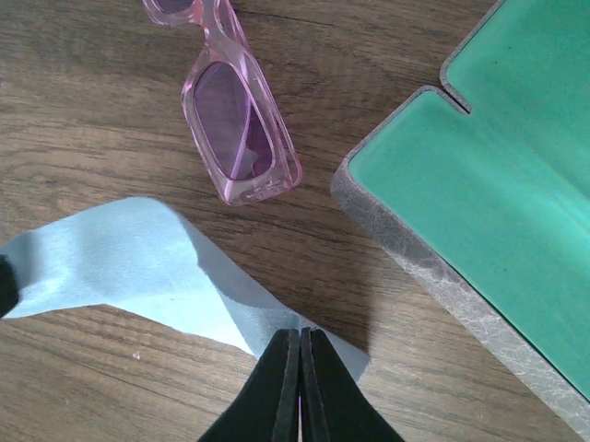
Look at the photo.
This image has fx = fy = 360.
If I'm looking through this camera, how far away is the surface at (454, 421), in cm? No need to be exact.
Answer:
approximately 18 centimeters
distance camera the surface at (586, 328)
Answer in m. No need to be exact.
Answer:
approximately 0.14 meters
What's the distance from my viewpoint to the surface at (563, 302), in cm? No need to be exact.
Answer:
approximately 14 centimeters
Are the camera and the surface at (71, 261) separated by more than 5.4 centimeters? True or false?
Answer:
true
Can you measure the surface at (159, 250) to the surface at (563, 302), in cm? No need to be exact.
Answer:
approximately 15 centimeters
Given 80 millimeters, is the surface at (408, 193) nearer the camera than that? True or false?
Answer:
false
